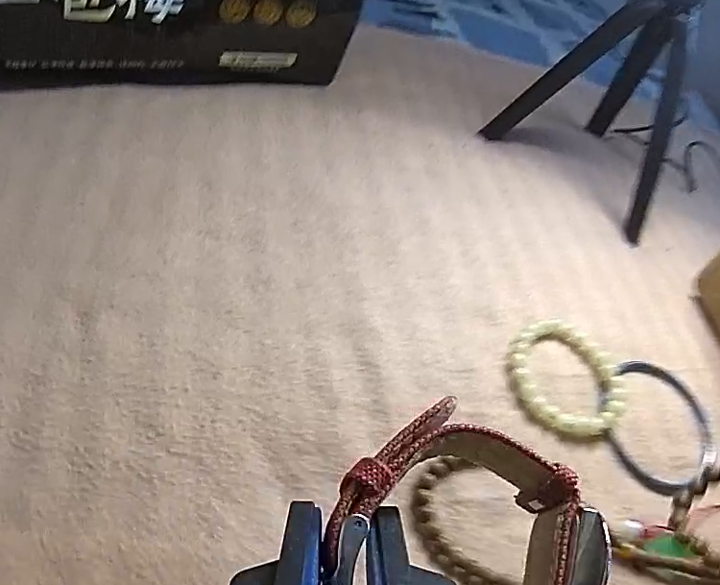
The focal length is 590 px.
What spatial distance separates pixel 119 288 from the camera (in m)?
0.226

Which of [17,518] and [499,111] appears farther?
[499,111]

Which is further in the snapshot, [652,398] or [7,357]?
[652,398]

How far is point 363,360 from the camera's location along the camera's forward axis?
0.235 metres

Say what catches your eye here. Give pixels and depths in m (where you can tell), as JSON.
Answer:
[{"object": "wristwatch", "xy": [564, 583], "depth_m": 0.105}, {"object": "ring-light tripod", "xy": [668, 118]}]

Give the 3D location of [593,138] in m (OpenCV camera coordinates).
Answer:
(0.192, -0.131, 0.452)

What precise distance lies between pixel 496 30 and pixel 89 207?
0.505 metres

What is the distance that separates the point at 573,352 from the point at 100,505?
0.219 metres

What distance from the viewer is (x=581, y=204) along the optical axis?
372mm

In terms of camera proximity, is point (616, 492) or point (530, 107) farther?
point (530, 107)

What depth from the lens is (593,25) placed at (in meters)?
0.787

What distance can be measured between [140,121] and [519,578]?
0.950ft

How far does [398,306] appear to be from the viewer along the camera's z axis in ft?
0.854

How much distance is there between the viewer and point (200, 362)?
8.43 inches

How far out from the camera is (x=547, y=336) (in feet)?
0.906

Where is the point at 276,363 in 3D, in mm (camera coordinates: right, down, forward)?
(-32, 27, 223)

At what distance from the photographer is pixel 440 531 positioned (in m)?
0.194

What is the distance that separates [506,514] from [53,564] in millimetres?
161
